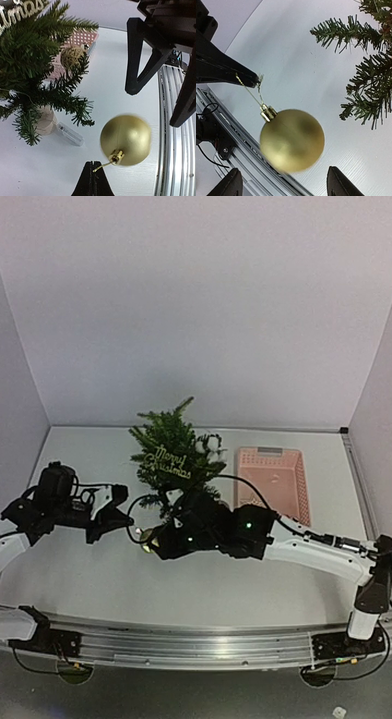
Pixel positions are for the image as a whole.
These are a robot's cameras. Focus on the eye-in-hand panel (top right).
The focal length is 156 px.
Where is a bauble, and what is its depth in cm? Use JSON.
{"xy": [292, 140], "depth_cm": 11.6}
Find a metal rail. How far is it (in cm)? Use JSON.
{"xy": [261, 174], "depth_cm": 36.5}
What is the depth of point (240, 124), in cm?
43.8
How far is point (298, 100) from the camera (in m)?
0.374
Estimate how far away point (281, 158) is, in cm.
11.6
